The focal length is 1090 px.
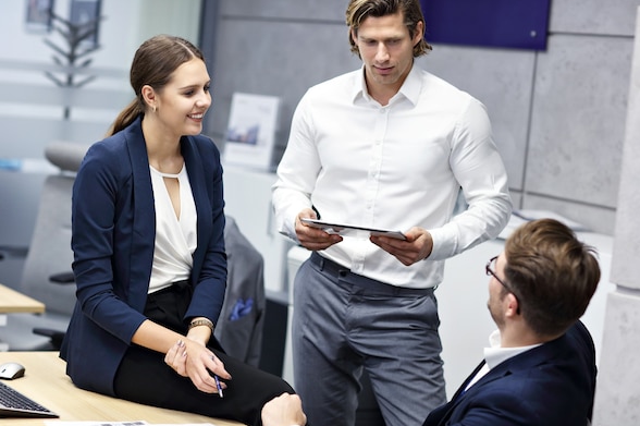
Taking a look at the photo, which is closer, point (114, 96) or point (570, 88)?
point (570, 88)

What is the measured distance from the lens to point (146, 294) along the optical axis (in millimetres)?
2609

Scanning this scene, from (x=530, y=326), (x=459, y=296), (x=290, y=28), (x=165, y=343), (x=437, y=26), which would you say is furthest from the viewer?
(x=290, y=28)

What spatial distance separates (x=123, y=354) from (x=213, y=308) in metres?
0.26

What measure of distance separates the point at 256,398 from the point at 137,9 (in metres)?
4.14

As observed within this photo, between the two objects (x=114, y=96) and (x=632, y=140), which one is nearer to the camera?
(x=632, y=140)

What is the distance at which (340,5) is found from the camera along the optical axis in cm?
565

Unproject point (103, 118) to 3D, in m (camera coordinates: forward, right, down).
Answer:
(6.32, -1.25, -0.55)

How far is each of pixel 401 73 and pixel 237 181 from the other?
9.17ft

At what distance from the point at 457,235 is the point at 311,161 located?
494 millimetres

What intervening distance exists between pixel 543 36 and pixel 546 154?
1.59 feet

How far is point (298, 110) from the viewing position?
9.94ft

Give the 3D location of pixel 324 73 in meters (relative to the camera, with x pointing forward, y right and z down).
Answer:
(5.74, 0.03, -0.73)

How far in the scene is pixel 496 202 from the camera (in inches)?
110

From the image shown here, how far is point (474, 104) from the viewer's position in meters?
2.83

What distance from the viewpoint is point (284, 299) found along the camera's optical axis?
489 cm

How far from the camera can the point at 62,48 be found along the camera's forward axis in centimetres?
615

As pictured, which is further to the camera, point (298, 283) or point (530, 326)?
point (298, 283)

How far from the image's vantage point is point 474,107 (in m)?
2.83

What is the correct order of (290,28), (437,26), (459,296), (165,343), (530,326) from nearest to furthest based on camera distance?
(530,326) < (165,343) < (459,296) < (437,26) < (290,28)

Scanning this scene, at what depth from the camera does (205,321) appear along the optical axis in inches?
106

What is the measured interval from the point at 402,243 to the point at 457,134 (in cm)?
36

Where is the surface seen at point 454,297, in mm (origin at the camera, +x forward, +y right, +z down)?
(4047, 500, 316)
